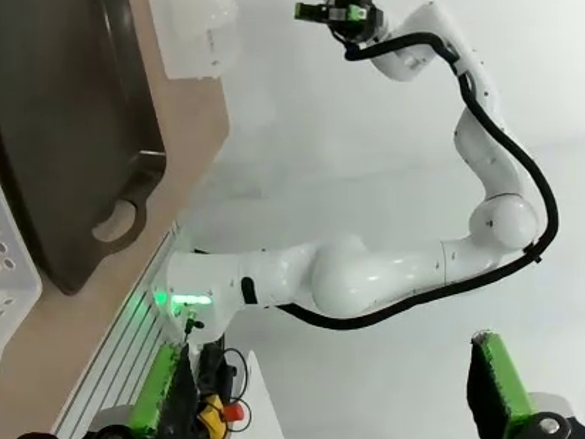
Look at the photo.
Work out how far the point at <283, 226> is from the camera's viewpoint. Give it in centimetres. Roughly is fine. 187cm.
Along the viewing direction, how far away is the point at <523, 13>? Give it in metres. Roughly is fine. 1.33m.
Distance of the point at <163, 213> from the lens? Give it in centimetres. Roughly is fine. 67cm.
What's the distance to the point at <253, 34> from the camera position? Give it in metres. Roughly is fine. 1.54m.
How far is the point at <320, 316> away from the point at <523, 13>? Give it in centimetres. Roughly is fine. 107cm.
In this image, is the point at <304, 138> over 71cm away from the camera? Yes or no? Yes.
